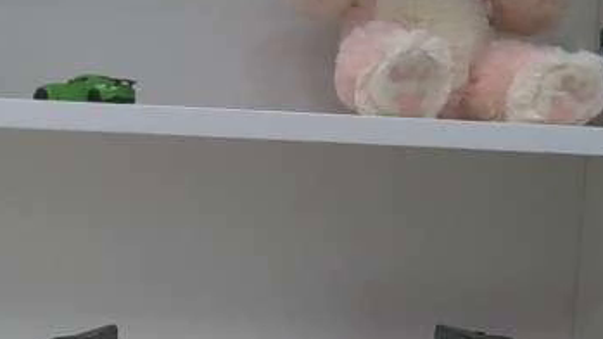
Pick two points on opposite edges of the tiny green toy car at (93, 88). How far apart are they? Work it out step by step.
Real size ≈ 7.3 cm
Opposite edges: (40, 86), (134, 90)
Size in pixels = √((134 - 40)² + (90 - 86)²) = 94 px
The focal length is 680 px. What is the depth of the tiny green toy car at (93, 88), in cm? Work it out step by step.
Distance = focal length × real size / size in pixels = 680 × 7.3 / 94 = 52.8 cm
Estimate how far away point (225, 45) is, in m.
0.663
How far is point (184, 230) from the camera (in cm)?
67.6
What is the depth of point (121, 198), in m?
0.671
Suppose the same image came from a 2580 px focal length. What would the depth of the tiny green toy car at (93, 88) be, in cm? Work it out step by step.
Distance = focal length × real size / size in pixels = 2580 × 7.3 / 94 = 200.4 cm
